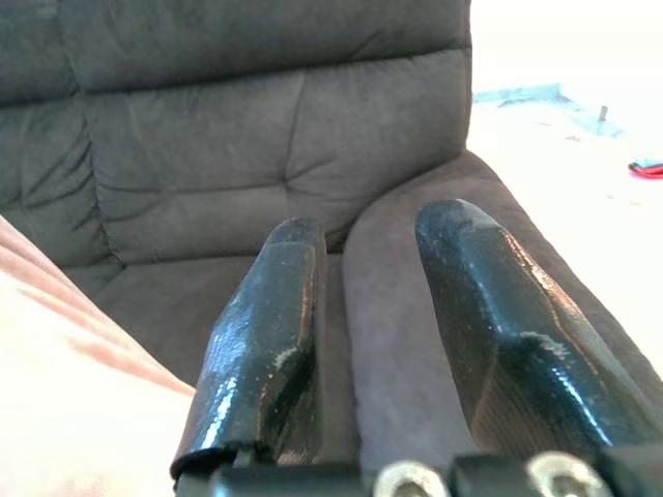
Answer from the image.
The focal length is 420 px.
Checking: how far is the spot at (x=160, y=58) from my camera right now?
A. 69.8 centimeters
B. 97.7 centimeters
A. 69.8 centimeters
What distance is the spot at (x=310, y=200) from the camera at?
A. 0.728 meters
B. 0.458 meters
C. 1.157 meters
A. 0.728 meters
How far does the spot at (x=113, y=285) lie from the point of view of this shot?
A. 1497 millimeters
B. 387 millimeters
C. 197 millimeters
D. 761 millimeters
D. 761 millimeters
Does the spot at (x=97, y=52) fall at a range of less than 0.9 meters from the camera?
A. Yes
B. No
A. Yes
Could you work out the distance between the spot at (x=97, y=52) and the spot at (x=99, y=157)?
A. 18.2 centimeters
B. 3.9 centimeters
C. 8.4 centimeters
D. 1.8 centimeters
A. 18.2 centimeters
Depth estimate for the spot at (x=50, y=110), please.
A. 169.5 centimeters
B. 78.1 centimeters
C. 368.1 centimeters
B. 78.1 centimeters
